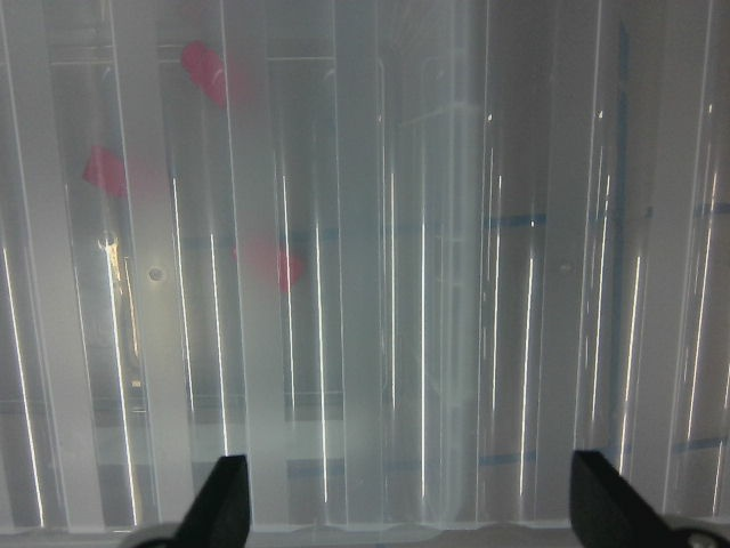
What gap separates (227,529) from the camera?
12.2 cm

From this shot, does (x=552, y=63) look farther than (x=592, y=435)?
No

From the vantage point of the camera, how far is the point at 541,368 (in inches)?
13.09

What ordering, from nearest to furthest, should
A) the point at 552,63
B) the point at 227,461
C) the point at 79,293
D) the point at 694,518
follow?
the point at 227,461 < the point at 552,63 < the point at 79,293 < the point at 694,518

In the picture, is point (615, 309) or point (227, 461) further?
point (615, 309)

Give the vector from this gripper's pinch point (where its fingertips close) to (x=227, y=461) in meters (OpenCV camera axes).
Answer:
(-0.049, -0.010, -0.021)

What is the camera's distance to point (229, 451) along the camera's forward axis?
13.55 inches

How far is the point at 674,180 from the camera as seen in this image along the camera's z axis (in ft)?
1.026

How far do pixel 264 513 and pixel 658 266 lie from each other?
0.299 m

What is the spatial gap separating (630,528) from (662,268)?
25.1 centimetres

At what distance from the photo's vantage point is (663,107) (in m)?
0.304

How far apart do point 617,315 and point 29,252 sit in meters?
0.363

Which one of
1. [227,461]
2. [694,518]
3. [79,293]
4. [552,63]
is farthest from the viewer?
[694,518]

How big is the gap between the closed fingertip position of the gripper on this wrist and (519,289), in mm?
187

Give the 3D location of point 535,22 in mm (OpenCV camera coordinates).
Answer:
(91, -139, 294)

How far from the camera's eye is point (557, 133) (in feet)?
1.006

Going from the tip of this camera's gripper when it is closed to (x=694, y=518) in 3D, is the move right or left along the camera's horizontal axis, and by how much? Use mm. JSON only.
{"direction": "right", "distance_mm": 209}

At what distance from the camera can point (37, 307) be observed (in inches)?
12.81

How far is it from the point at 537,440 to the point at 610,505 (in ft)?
0.766

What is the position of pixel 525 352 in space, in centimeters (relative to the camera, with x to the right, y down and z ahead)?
(9.6, 5.1, 33.0)

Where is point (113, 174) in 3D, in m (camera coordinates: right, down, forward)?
(-0.155, -0.058, 0.315)

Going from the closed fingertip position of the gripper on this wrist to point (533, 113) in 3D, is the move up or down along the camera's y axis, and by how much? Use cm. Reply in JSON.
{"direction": "up", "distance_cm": 15.0}

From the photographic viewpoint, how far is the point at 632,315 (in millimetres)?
327

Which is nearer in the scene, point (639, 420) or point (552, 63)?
point (552, 63)

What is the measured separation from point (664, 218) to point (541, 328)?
98 mm

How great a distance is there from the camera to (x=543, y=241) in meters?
0.318

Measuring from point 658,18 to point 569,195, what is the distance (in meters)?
0.108
